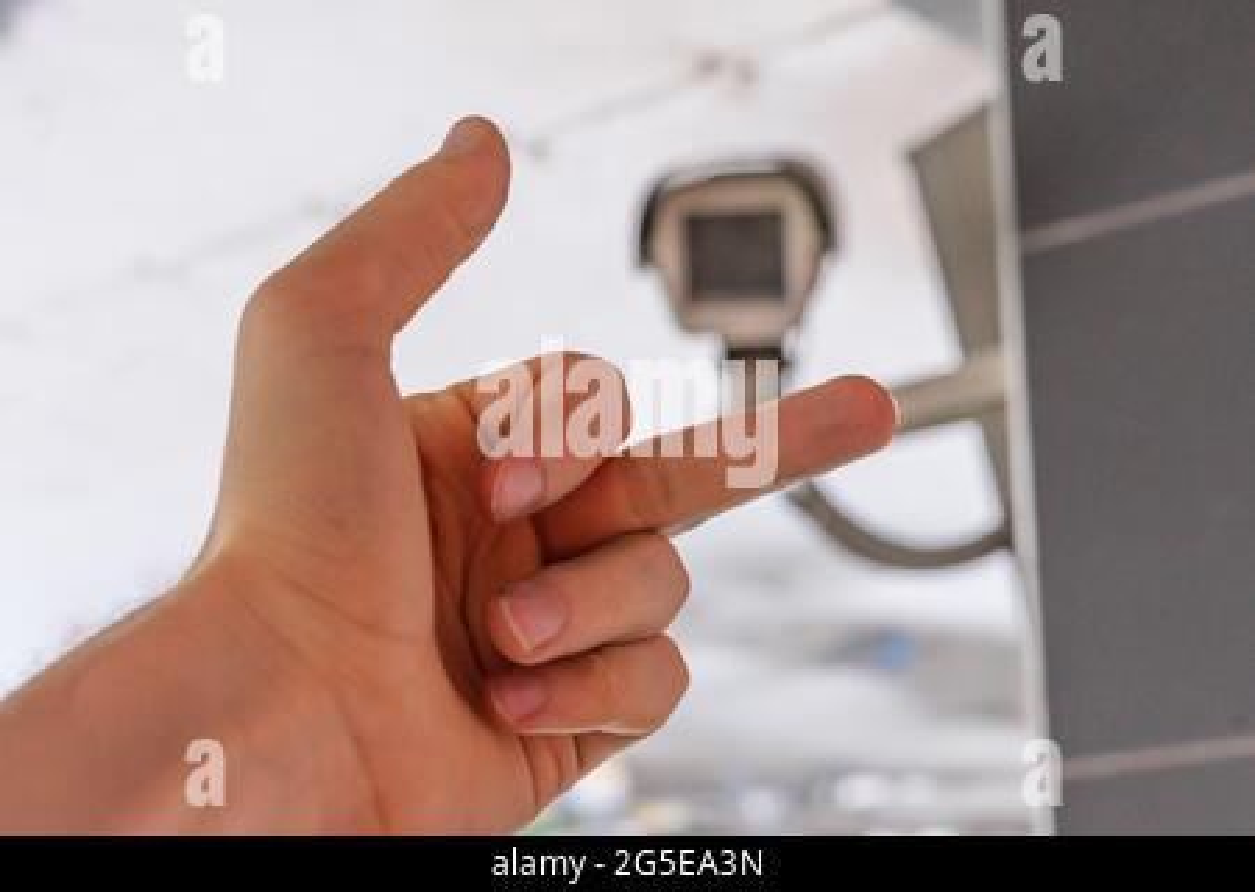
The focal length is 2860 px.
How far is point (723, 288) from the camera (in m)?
2.03
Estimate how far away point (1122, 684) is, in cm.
193.7
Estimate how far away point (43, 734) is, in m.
1.29
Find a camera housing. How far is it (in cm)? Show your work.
Position in the image: (740, 246)
Edges: (662, 280), (829, 204)
Size in pixels = sqrt((829 - 662)**2 + (280 - 204)**2) = 183 px
True size ~ 13.0 cm
Depth = focal length * true size / size in pixels = 2860 * 13.0 / 183 = 203.2 cm
